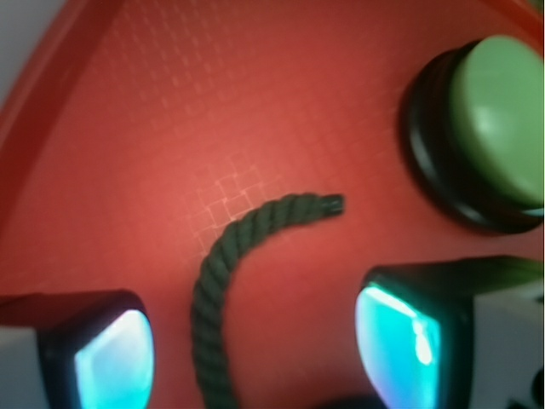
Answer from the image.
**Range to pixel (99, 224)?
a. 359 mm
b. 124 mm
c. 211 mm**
b.

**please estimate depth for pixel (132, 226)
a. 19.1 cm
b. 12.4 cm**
b.

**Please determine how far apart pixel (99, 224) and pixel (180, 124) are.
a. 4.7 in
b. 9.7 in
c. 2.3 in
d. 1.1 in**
c.

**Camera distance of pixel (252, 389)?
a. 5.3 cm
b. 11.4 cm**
b.

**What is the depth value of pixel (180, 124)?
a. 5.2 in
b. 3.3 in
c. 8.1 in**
a.

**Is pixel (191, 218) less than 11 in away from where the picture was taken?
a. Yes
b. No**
a.

